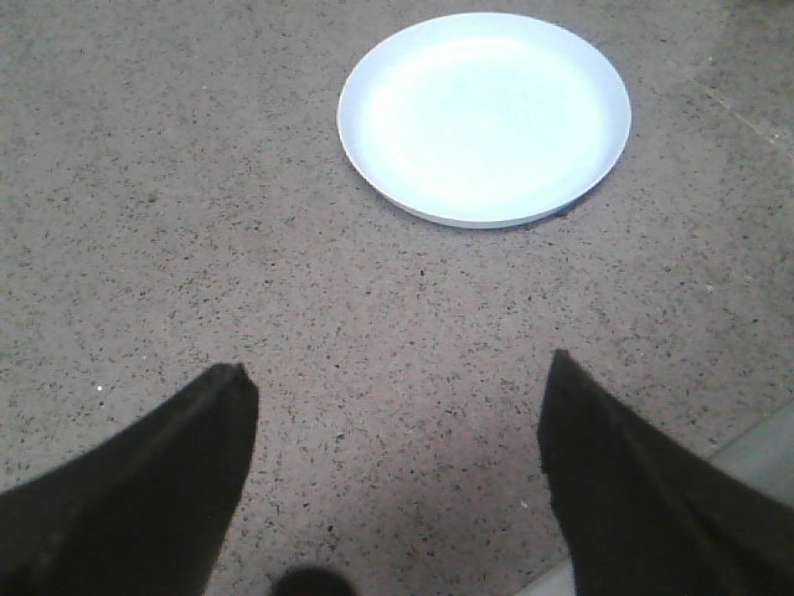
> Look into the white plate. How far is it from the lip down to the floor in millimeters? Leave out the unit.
16
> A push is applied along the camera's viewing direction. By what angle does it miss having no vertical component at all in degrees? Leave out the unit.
60
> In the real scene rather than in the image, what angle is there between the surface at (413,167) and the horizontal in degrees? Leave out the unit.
2
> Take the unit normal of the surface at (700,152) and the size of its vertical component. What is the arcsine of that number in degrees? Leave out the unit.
90
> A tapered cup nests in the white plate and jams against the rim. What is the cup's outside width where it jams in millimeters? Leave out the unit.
175
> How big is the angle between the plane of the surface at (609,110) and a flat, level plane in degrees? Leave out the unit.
39
